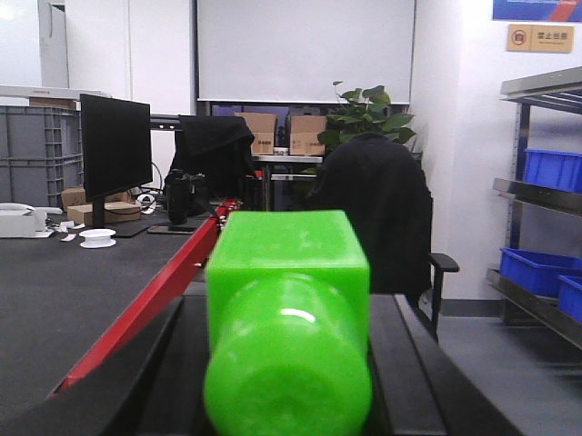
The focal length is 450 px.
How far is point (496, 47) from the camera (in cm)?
258.5
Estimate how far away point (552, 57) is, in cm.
255.1
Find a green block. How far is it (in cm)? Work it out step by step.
Position in the image: (286, 264)
Edges: (208, 323), (368, 323)
Span in the image = 368 − 208 = 160 px
True span ≈ 3.1 cm
Distance = focal length × true span ÷ span in the image = 450 × 3.1 ÷ 160 = 8.7 cm
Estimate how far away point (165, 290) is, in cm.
107.9
